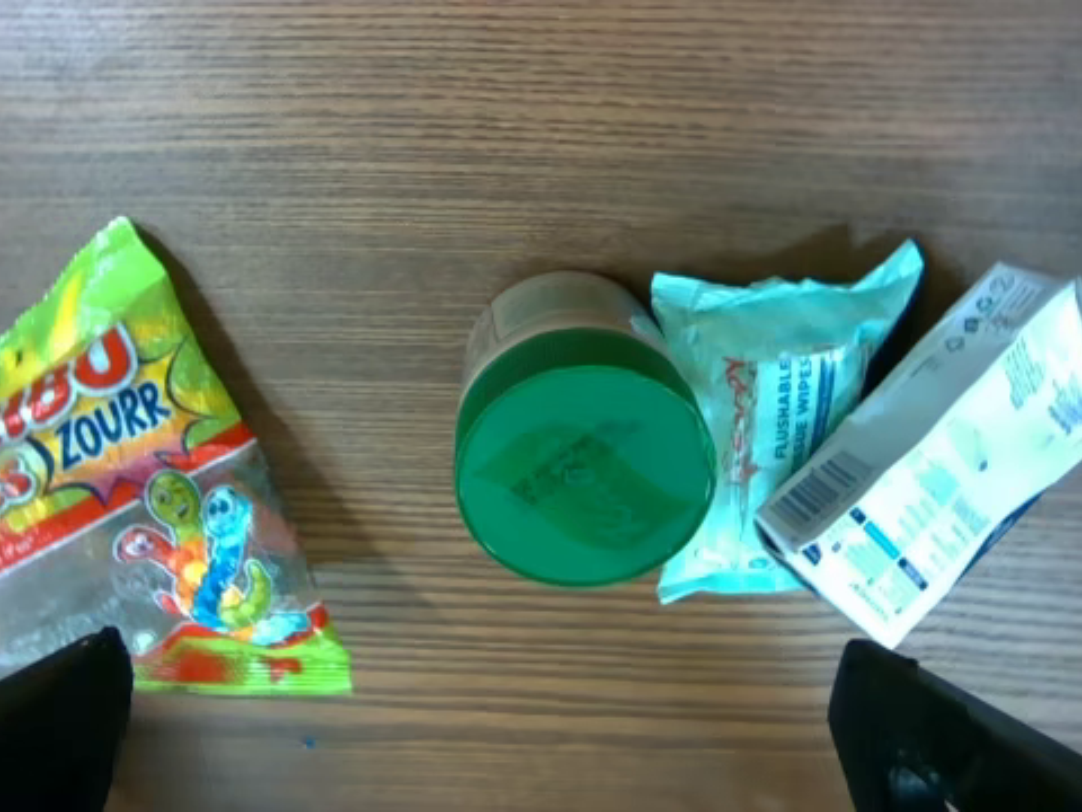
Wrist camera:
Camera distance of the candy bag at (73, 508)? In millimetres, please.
232 millimetres
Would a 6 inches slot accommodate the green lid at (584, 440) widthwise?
yes
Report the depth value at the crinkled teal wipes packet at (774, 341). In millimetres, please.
220 millimetres
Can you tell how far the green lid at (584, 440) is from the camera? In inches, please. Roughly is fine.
7 inches
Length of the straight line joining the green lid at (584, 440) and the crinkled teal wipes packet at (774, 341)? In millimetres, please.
79 millimetres
